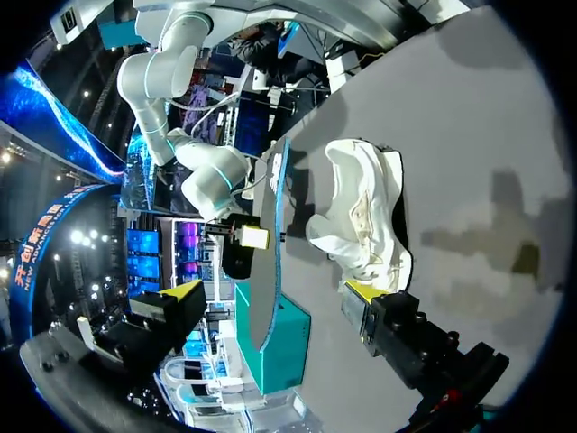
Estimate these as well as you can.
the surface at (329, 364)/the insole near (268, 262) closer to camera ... insole near (268, 262)
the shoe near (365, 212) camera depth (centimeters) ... 21.9
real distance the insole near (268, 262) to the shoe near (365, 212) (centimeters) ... 13.0
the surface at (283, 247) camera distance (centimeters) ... 66.4
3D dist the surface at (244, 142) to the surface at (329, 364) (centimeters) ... 253.9
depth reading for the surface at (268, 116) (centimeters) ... 252.3
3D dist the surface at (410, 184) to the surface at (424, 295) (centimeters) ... 17.2
